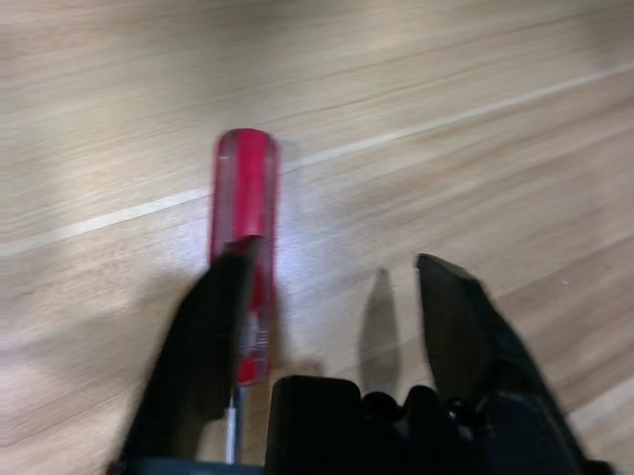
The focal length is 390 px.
- Point (x=219, y=375) or point (x=516, y=236), farther from camera?
- Point (x=516, y=236).
- Point (x=260, y=354) or point (x=561, y=175), farther from camera?
- Point (x=561, y=175).
- Point (x=202, y=233) or point (x=472, y=284), farther from camera?
- Point (x=202, y=233).
- Compute the depth of point (x=70, y=289) in camera coordinates. I need it in centimetres.
- 12.7 cm.
- Taking depth into account, what's the distance between point (x=260, y=354) and point (x=70, y=289) in centimetres?
- 6.6 cm.
